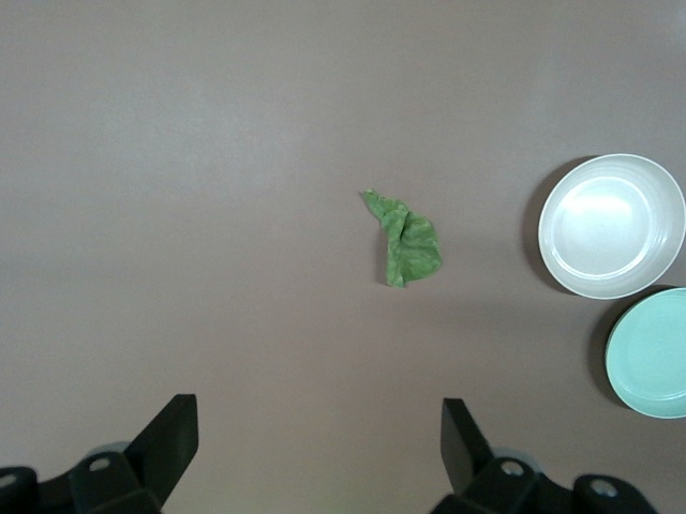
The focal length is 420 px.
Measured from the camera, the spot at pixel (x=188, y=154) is 574 mm away.
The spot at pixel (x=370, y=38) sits 545 mm from the camera.
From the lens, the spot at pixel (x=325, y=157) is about 572 mm away.
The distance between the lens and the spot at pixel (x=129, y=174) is 579 mm.
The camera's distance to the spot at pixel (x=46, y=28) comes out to 548 mm.
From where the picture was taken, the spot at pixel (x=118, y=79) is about 558 mm away.
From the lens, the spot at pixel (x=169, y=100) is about 562 mm away.
